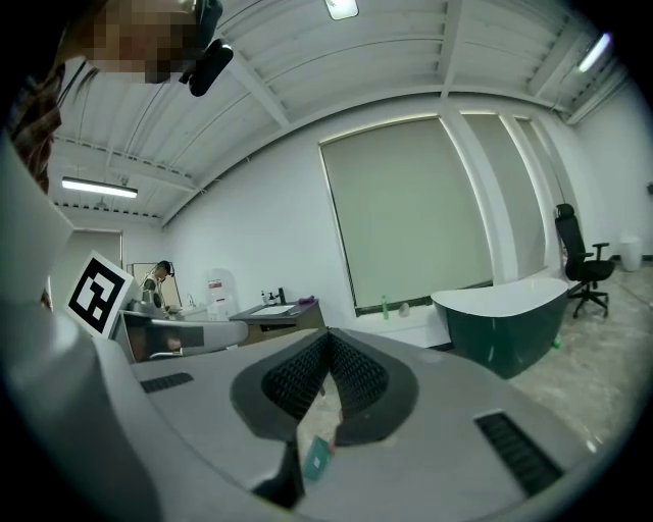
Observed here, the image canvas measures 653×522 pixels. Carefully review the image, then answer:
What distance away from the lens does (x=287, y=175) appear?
5.486 ft

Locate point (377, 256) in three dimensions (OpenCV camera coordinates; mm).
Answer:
(508, -4, 1570)

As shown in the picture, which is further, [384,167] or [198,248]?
[198,248]

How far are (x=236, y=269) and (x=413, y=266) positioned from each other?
217.5 cm

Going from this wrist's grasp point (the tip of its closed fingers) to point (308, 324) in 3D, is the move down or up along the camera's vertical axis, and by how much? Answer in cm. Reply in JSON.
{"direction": "down", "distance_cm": 52.3}

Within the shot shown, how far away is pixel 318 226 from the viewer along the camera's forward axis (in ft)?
5.120

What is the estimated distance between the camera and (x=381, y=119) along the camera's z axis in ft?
4.673

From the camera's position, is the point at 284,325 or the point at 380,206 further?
the point at 380,206

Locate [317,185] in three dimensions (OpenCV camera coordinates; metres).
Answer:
(-0.110, -0.766, 1.561)

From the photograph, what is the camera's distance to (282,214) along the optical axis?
1689 millimetres

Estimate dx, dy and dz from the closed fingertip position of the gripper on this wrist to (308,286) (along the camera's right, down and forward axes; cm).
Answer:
(-19.8, 26.5, 149.5)

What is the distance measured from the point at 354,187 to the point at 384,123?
92.1cm

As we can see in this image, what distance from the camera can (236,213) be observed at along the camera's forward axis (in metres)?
1.922

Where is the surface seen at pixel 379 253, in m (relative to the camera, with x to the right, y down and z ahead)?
(0.529, -0.036, 1.564)

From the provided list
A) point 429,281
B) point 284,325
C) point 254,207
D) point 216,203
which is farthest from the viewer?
point 216,203

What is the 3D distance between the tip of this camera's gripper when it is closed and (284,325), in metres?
1.201

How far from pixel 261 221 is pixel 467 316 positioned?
2.081m

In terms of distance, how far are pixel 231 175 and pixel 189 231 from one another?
145.0 cm

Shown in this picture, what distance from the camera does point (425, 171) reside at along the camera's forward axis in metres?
1.389

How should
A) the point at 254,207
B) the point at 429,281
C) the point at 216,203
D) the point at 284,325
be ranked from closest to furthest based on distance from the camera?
the point at 284,325 → the point at 429,281 → the point at 254,207 → the point at 216,203

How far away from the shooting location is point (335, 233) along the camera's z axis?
4.965ft

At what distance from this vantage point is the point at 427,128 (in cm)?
134.1

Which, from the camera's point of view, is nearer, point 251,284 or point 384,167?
point 384,167

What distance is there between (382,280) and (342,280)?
16.95 inches

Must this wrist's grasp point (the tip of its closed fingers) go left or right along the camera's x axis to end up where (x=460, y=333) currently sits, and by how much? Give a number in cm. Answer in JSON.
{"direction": "right", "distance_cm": 83.1}

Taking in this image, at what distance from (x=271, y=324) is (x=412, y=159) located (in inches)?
85.25

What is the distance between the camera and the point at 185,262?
2.416m
